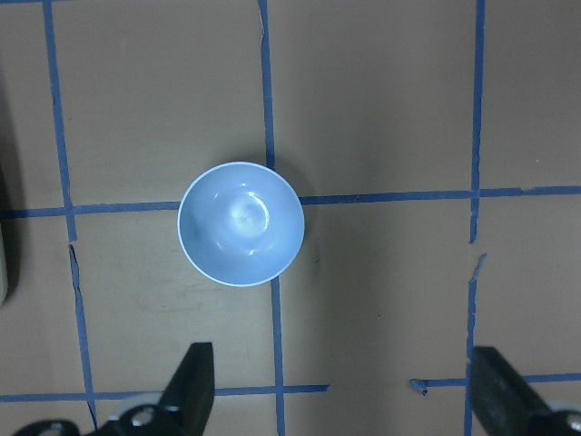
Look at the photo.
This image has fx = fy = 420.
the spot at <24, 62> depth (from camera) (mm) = 475
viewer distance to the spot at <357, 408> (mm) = 538
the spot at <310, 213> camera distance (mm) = 503
